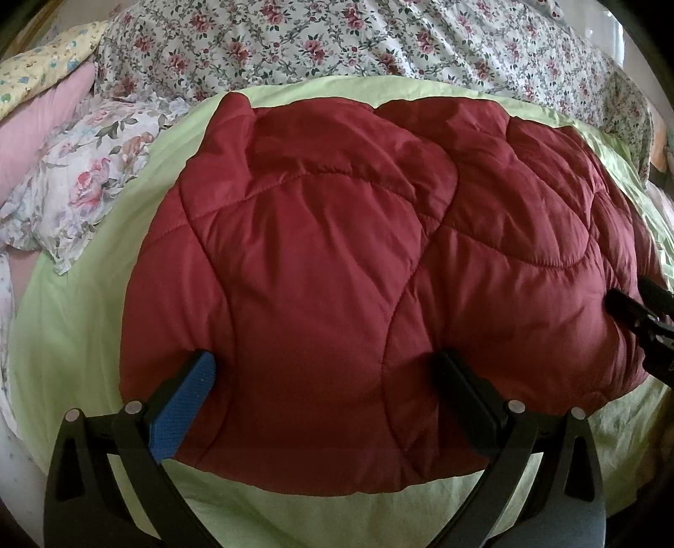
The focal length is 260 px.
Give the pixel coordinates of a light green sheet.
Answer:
[76, 320]

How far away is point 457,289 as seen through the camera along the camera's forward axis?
0.339 feet

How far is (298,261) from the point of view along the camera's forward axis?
0.109 metres

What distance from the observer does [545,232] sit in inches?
3.91

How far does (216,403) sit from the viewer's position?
0.328 feet

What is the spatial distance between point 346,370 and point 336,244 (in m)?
0.052

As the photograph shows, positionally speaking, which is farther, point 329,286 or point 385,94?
point 385,94

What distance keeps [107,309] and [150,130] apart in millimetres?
374

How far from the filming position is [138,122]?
342 mm

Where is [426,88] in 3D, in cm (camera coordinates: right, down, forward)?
(19.5, -36.0, 37.6)

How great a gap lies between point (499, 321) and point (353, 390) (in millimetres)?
71

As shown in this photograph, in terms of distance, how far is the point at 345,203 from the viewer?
0.407 feet

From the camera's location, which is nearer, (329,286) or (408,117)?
(329,286)

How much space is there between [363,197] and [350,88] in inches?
15.19

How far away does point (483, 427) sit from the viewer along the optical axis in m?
0.060

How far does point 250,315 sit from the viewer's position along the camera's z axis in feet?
0.339

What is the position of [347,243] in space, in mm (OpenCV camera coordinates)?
(10, -14, 112)

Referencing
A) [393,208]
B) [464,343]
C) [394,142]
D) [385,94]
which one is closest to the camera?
[464,343]
